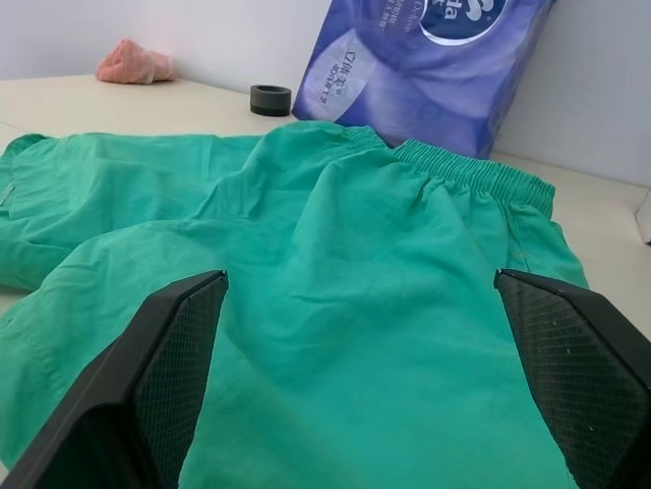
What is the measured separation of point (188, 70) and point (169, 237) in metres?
0.639

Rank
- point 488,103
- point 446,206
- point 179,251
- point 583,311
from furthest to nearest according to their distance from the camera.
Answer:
point 488,103 > point 446,206 > point 179,251 > point 583,311

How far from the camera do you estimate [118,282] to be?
187 millimetres

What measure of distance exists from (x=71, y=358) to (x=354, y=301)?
0.131m

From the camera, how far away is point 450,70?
1.378ft

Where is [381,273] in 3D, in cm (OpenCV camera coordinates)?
(3.7, 1.7, 24.4)

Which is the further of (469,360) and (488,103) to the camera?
(488,103)

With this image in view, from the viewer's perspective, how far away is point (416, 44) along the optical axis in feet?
1.430

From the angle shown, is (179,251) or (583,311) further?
(179,251)

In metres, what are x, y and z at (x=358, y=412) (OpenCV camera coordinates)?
(0.015, 0.065, 0.156)

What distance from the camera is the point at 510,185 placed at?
0.290 meters

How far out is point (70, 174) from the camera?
0.966 ft

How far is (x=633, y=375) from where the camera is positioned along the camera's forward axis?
60 mm

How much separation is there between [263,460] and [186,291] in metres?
0.075

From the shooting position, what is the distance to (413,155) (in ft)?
1.102

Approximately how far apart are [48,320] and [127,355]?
12.8cm

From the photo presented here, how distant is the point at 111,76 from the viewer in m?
0.670

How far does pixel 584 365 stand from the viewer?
2.79 inches

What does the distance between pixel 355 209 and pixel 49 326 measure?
0.198 m

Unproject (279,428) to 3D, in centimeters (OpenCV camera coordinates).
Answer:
(-1.4, 6.4, 13.9)

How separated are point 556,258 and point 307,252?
6.42 inches

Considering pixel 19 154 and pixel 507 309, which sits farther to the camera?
pixel 19 154

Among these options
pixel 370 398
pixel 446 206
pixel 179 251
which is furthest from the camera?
pixel 446 206
